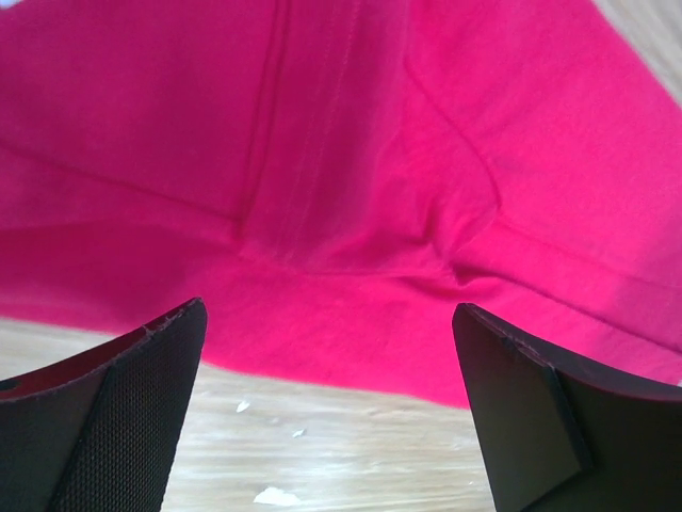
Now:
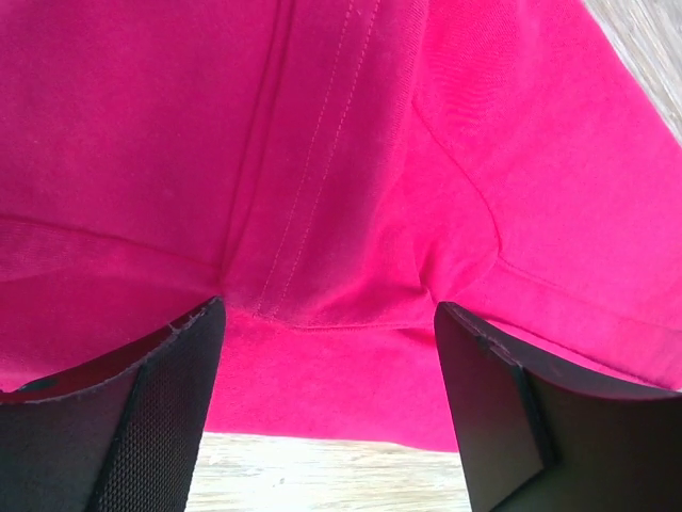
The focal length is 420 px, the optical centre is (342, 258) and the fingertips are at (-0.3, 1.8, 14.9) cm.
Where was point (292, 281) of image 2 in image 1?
[302, 230]
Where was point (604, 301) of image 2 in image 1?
[611, 260]
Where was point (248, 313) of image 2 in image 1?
[266, 260]
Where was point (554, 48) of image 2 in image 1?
[539, 8]
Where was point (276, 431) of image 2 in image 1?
[296, 376]
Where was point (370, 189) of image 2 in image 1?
[369, 143]
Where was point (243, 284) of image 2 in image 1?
[260, 233]
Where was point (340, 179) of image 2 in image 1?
[341, 135]
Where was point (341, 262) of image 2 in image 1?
[346, 214]
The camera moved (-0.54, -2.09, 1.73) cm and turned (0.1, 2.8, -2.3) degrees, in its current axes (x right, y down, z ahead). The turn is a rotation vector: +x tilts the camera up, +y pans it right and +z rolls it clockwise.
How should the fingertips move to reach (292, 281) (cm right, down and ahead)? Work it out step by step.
Same point in image 1: (302, 230)
Lens distortion: small
With the camera's turn undone = (302, 230) rotated by (-0.1, -2.8, 2.3) degrees = (282, 229)
Disparity in y = 229 - 281 = -52 px
Pixels from centre = 229 - 258 = -29 px
Depth = (focal length · move down - pixels from centre · move ahead) / disparity = (420 · (-2.09) - (-29) · 1.73) / (-52) = (-877.8 - (-50.17)) / (-52) = -827.63 / (-52) = 15.9 cm
Right of the camera = (x - centre x) · depth / focal length = (292 - 342) · 15.9 / 420 = -1.9 cm
Down from the camera = (y - centre y) · depth / focal length = (281 - 258) · 15.9 / 420 = 0.9 cm
Offset = (right, down, depth) - fingertips = (-1.9, 0.9, 15.9) - (-0.3, 1.8, 14.9) = (-1.6, -0.9, 1.0) cm
Between the fingers? maybe
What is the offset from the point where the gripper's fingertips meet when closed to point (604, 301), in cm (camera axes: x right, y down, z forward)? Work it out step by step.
Same point in image 1: (611, 260)
Lens distortion: small
With the camera's turn undone = (611, 260) rotated by (-0.1, -2.8, 2.3) degrees = (583, 271)
Disparity in y = 271 - 301 = -30 px
Pixels from centre = 271 - 258 = 13 px
Depth = (focal length · move down - pixels from centre · move ahead) / disparity = (420 · (-2.09) - 13 · 1.73) / (-30) = (-877.8 - 22.49) / (-30) = -900.29 / (-30) = 30.0 cm
Right of the camera ≈ 19.0 cm
Down from the camera ≈ 3.1 cm
Offset = (right, down, depth) - fingertips = (19.0, 3.1, 30.0) - (-0.3, 1.8, 14.9) = (19.3, 1.3, 15.1) cm
Between the fingers? no
